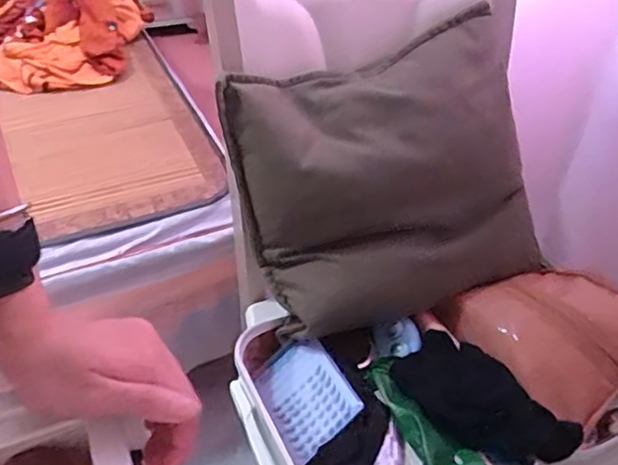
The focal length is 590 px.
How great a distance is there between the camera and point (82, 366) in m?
0.347

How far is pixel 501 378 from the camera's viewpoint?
640 millimetres

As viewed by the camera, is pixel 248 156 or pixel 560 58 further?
pixel 560 58

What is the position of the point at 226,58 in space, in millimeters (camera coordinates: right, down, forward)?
(-91, -194, 651)

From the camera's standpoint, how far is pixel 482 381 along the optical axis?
649 mm

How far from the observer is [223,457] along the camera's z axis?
3.485 ft

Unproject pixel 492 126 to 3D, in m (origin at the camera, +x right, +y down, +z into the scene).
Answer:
(0.218, -0.126, 0.684)

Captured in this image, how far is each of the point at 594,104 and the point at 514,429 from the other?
1.413 feet

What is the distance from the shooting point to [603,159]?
0.768m

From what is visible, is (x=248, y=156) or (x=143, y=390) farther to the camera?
(x=248, y=156)

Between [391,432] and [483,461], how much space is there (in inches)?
3.64

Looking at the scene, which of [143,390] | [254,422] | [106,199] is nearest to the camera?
[143,390]

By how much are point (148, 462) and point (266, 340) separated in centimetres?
35.1

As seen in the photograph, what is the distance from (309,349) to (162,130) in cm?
62.1

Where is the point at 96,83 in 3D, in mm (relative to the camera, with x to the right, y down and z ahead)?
(-447, -315, 1237)

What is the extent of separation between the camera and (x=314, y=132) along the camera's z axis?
0.654 meters

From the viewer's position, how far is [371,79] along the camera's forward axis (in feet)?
2.275

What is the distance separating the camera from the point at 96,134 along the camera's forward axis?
1.134 m

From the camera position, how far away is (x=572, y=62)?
788mm

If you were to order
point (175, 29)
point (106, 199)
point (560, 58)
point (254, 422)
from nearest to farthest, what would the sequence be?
point (254, 422), point (560, 58), point (106, 199), point (175, 29)

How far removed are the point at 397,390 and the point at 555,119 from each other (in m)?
0.483

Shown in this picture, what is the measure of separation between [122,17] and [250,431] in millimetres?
1107

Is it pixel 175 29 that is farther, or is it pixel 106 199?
pixel 175 29
